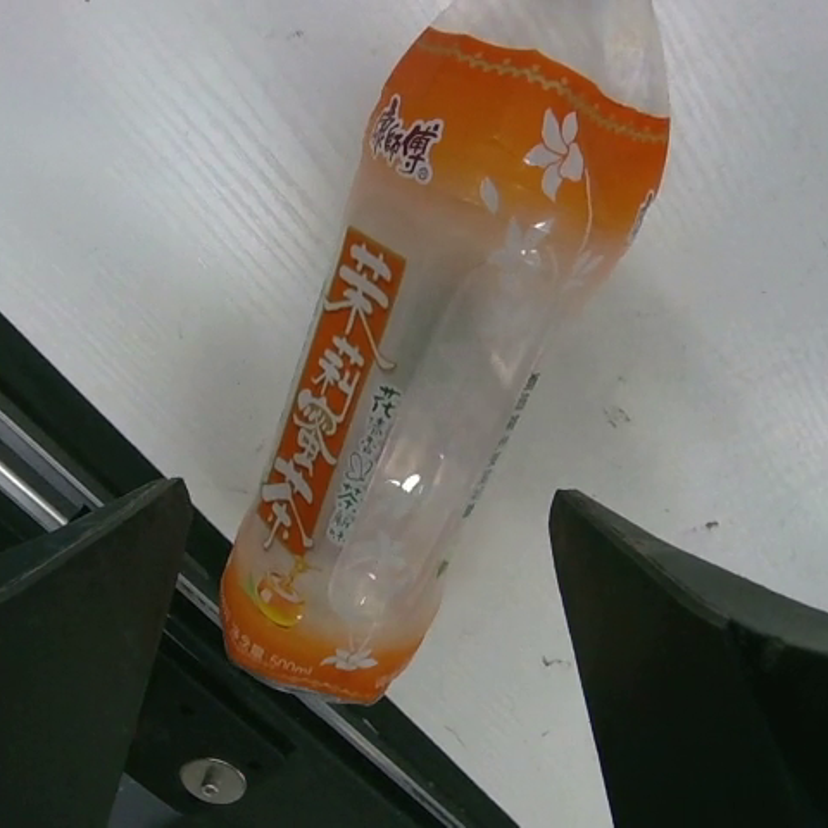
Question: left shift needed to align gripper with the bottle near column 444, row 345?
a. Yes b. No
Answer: b. No

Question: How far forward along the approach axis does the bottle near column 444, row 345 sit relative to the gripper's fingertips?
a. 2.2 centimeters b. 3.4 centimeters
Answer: a. 2.2 centimeters

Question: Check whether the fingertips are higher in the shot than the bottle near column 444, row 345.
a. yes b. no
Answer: b. no

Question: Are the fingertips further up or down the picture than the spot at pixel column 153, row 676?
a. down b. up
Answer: b. up

